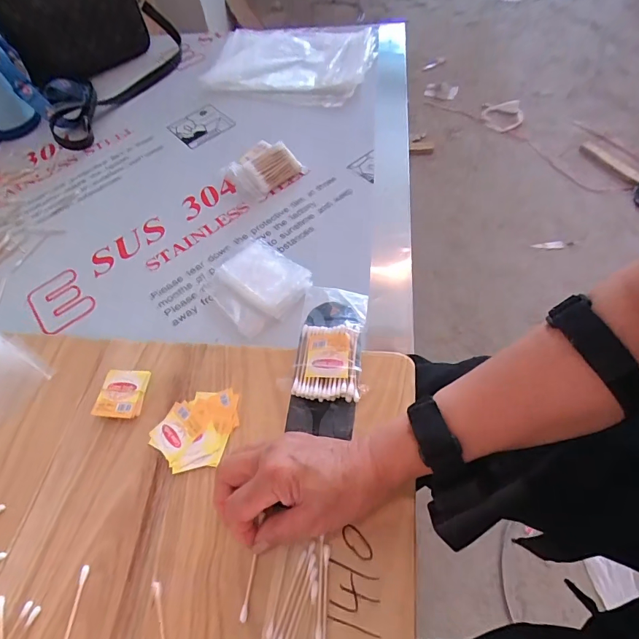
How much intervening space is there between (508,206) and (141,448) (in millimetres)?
1128

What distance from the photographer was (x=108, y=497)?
348 mm

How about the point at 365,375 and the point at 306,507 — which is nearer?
the point at 306,507

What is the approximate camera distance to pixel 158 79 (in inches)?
32.28

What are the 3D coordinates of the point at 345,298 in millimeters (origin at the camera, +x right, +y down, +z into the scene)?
(27, -22, 426)

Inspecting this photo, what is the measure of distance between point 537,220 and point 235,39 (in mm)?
873

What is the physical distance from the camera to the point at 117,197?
0.632 m

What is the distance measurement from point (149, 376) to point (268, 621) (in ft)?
0.769

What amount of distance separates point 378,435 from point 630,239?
1066mm

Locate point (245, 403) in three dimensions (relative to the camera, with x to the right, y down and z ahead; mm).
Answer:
(-70, 79, 386)

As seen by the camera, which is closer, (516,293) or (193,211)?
(193,211)

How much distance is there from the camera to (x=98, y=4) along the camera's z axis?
2.426 ft

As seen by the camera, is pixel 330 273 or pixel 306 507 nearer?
pixel 306 507

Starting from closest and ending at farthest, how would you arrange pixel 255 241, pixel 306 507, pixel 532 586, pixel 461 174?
pixel 306 507
pixel 255 241
pixel 532 586
pixel 461 174

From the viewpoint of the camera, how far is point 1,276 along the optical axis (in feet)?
1.853

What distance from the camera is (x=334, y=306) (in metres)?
0.422

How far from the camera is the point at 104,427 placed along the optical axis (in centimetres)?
38.6

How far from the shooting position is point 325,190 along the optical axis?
1.985 feet

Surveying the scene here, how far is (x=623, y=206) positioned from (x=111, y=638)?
1359mm

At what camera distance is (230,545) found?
0.317 m

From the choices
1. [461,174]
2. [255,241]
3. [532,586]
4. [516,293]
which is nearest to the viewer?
[255,241]

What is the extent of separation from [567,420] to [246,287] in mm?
361

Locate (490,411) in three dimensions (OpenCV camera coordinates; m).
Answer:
(0.114, 0.062, 0.274)
